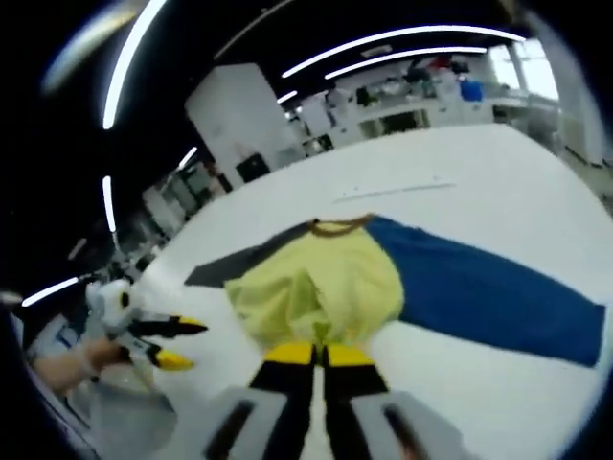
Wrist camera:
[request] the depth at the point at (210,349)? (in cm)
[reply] 28.2 centimetres
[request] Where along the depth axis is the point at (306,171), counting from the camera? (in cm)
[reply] 88.1 centimetres
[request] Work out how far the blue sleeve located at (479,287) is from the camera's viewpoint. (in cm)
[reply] 16.9 centimetres
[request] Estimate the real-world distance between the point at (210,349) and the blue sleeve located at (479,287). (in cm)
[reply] 40.7 centimetres
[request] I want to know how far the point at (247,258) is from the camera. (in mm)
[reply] 461 millimetres
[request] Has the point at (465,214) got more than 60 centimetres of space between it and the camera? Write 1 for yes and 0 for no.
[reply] 0
